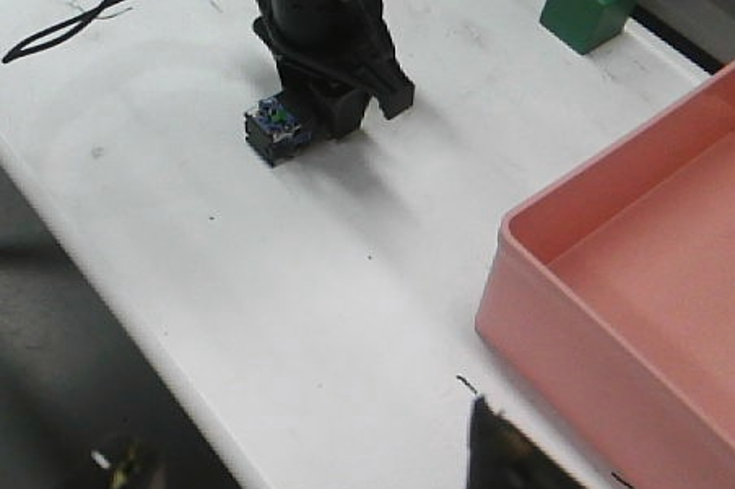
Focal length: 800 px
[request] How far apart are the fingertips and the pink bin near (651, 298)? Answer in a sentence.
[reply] The pink bin near (651, 298) is 442 millimeters away.
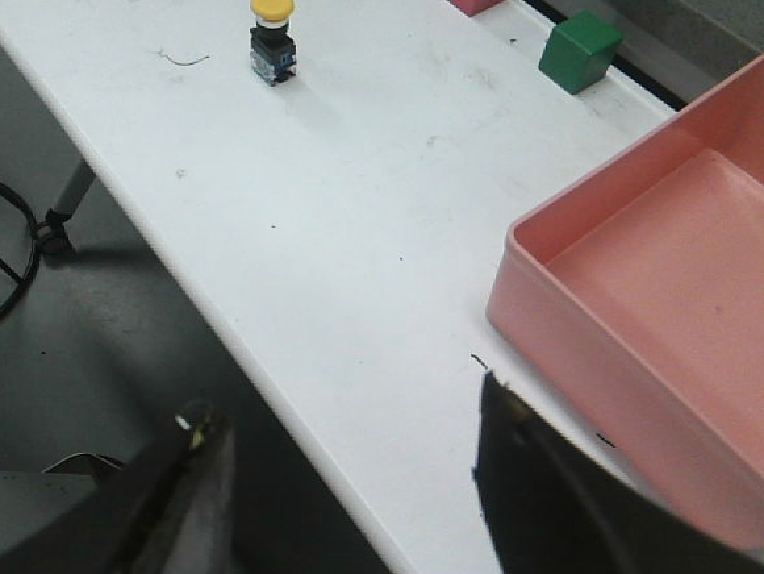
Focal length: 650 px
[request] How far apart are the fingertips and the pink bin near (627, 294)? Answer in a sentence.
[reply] The pink bin is 441 millimeters away.
